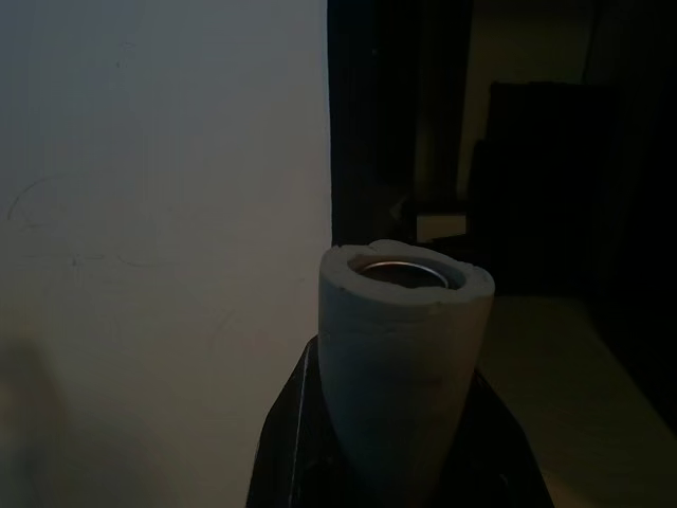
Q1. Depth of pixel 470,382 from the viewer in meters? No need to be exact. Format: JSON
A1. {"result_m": 0.07}

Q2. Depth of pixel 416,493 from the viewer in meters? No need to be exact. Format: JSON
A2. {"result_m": 0.06}

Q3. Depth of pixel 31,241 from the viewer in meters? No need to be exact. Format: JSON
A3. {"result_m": 0.39}

